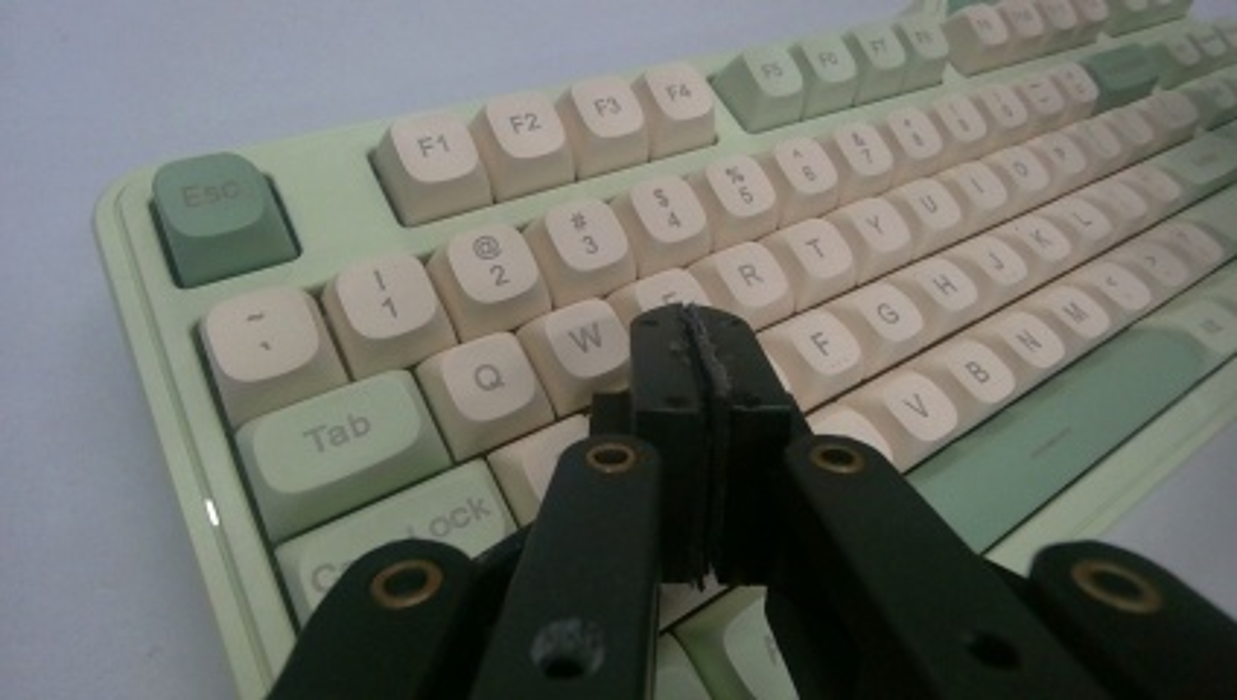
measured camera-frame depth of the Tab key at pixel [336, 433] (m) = 0.092
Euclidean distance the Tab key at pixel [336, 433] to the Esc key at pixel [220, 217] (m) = 0.041
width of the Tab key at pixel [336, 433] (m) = 0.017
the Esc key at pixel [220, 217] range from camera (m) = 0.101
